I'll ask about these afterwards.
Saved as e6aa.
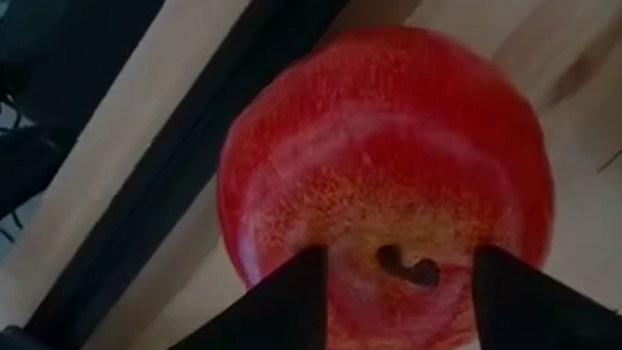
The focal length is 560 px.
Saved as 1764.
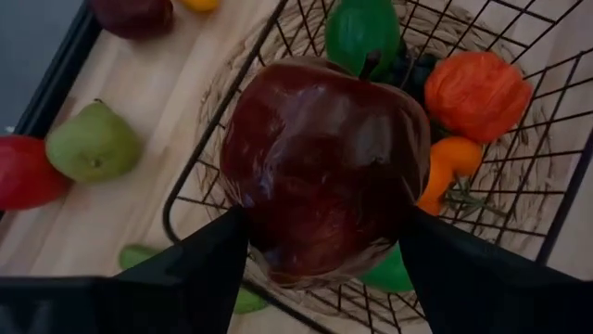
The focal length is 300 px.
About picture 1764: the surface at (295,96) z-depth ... 0.086 metres
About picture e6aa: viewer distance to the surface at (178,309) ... 0.208 metres
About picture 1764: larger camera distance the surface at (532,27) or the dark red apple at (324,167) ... The surface at (532,27)
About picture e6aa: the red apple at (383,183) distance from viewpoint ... 0.101 metres
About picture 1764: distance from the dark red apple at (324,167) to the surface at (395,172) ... 0.023 metres
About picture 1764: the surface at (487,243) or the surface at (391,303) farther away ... The surface at (391,303)
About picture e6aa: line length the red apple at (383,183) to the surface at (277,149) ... 0.021 metres
